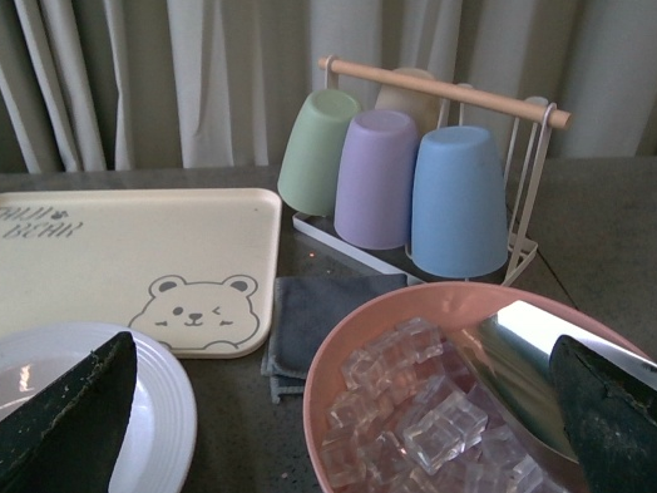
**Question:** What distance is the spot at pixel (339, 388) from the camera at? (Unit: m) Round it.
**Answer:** Approximately 0.29 metres

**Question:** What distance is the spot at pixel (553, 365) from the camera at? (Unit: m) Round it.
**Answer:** Approximately 0.10 metres

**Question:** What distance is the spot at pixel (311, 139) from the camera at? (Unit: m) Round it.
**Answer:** Approximately 0.44 metres

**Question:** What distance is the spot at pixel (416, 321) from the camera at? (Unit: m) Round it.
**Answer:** Approximately 0.32 metres

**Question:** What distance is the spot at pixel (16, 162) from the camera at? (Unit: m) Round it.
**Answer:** Approximately 0.68 metres

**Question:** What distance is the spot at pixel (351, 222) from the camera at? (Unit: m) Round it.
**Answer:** Approximately 0.43 metres

